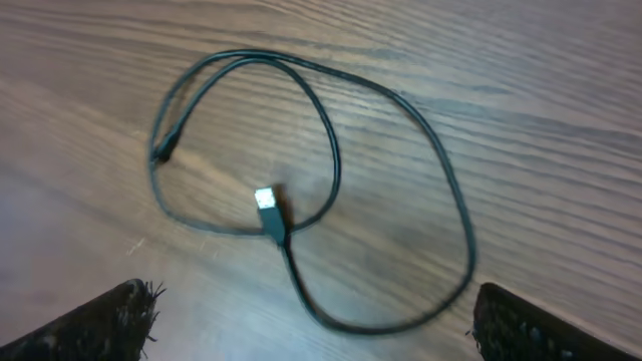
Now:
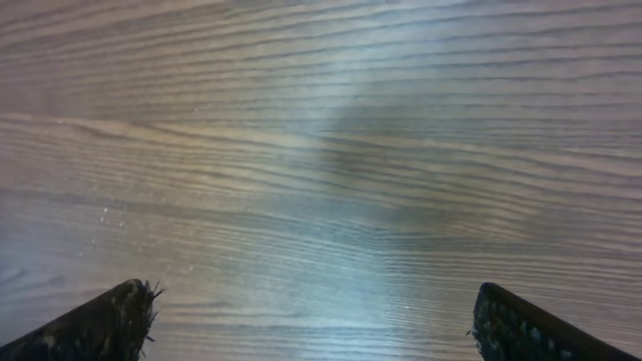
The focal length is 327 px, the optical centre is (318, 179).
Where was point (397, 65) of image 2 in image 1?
[530, 212]
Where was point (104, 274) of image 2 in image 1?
hidden
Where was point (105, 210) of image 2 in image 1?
[142, 242]
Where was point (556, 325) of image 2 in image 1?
on the gripper
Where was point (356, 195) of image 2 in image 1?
[438, 326]
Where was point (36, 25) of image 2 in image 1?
[155, 31]
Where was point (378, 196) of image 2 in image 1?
[462, 336]
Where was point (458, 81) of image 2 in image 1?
[589, 250]
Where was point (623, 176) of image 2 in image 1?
out of view
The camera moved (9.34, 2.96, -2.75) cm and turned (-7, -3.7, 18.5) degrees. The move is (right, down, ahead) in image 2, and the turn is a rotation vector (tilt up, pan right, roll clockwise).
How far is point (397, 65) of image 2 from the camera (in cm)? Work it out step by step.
Match in image 1: (530, 212)
Lens distortion: small
Corrected for the turn = (530, 212) rotated by (7, 3.7, -18.5) degrees = (556, 97)
Disparity in x = 556 - 397 = 159 px
Pixels from centre = 556 - 318 = 238 px
Depth = (focal length · move right - pixels from centre · move ahead) / disparity = (327 · 9.34 - 238 · (-2.75)) / 159 = (3054.18 - (-654.5)) / 159 = 3708.68 / 159 = 23.3 cm
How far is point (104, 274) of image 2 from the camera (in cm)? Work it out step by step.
Match in image 1: hidden, so can't triangulate
Depth ≈ 32.4 cm
